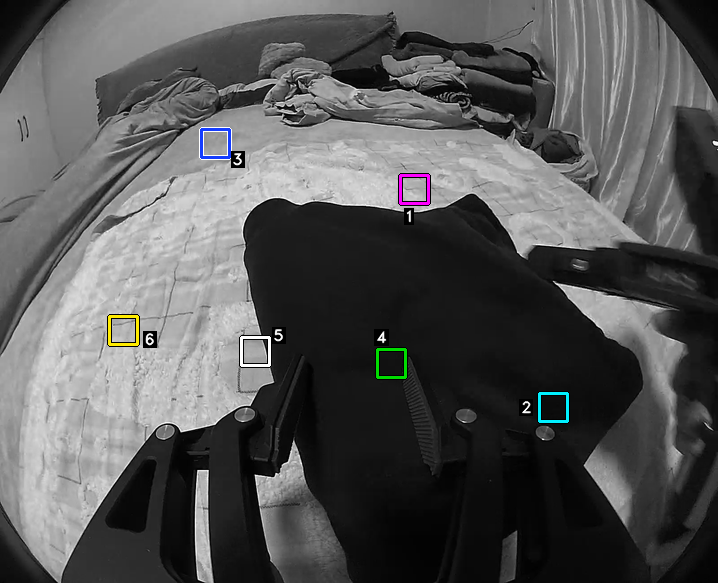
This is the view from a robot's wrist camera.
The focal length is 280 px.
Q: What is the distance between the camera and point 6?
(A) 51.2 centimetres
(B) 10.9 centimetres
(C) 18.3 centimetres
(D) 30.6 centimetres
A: (C) 18.3 centimetres
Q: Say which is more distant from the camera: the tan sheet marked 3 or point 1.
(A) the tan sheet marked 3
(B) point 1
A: (A) the tan sheet marked 3
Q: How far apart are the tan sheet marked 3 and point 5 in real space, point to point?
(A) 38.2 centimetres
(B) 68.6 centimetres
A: (B) 68.6 centimetres
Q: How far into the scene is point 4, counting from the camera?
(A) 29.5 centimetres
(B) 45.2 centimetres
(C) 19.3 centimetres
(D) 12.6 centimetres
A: (D) 12.6 centimetres
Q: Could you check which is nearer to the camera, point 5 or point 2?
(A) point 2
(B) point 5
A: (A) point 2
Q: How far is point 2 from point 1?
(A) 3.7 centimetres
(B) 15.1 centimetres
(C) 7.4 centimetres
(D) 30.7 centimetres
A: (D) 30.7 centimetres
